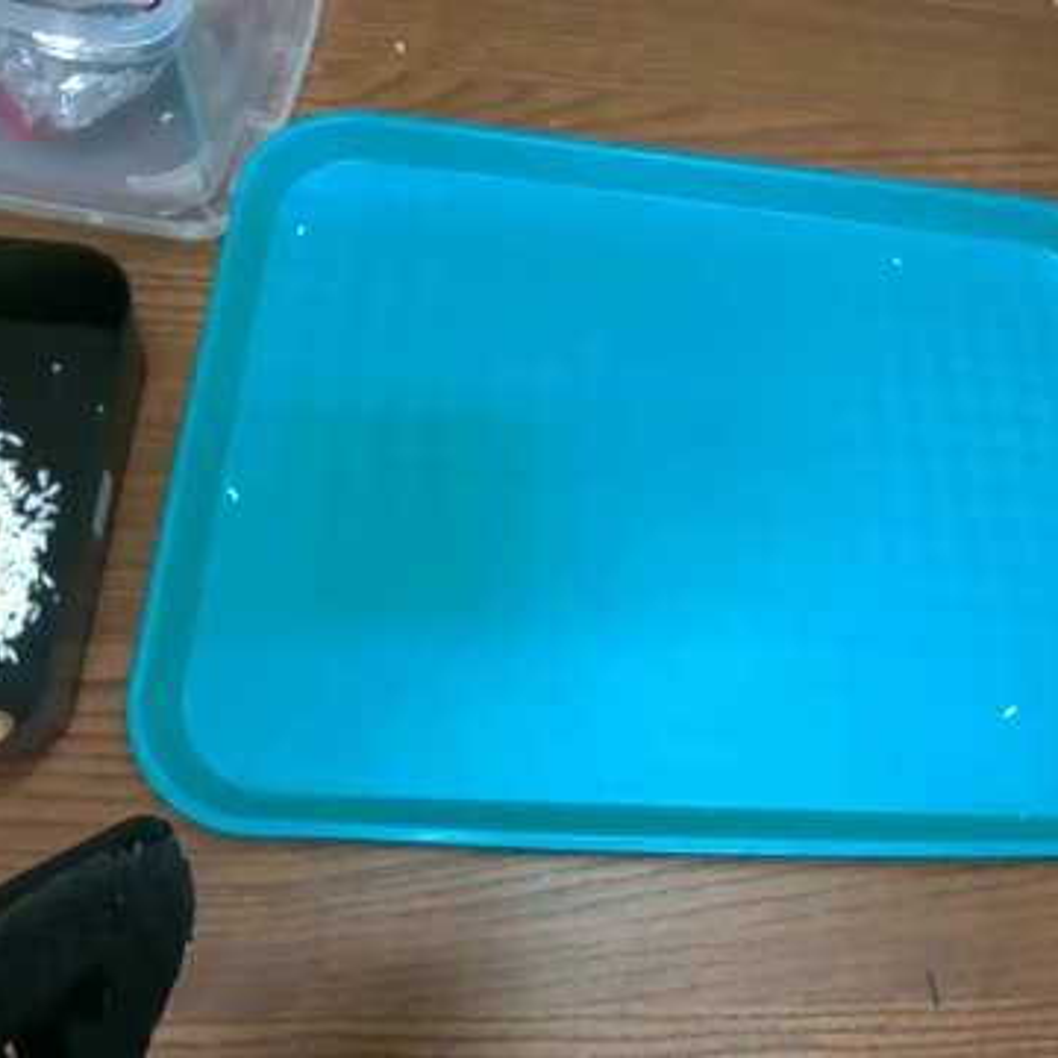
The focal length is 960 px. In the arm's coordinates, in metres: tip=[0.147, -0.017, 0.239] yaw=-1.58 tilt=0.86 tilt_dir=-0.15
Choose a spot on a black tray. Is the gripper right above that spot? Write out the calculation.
Black tray: at (1, 298)
Where the gripper would land: (515, 904)
Error right in the image ≈ -0.207 m
Error up in the image ≈ 0.209 m
Image right, in the arm's axes = (cos(yaw), sin(yaw)) = (cos(-1.58), sin(-1.58)) = (-0.009, -1.000)
Image up, in the arm's axes = (-sin(yaw), cos(yaw)) = (1.000, -0.009)
Move = error right × image right + error up × image up = -0.207 × (-0.009, -1.000) + 0.209 × (1.000, -0.009) = (0.211, 0.205) m
Target = tip + move = (0.147, -0.017) + (0.211, 0.205) = (0.358, 0.188) m
Distance to move = √(0.211² + 0.205²) = 0.294 m
Lined up (within 0.02 m)? 0.294 ≥ 0.02, so no
